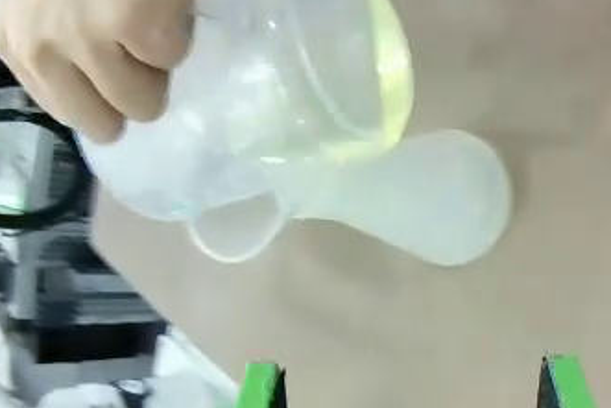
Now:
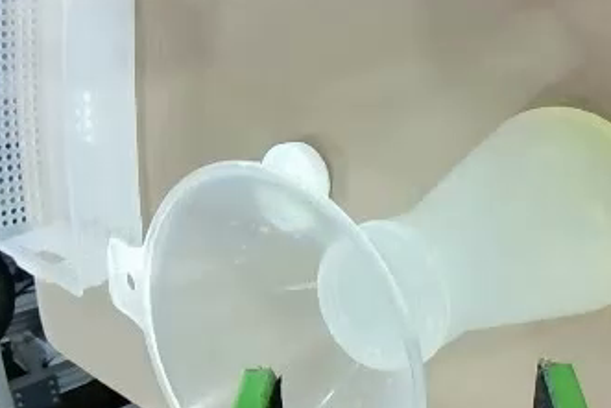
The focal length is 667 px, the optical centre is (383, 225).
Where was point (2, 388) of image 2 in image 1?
[28, 297]
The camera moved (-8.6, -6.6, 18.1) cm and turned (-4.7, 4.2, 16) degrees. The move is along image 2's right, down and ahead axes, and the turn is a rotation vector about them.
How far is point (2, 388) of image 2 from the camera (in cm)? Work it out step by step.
Match in image 1: (28, 297)
Lens distortion: too large to triangulate
Depth ≈ 157.1 cm
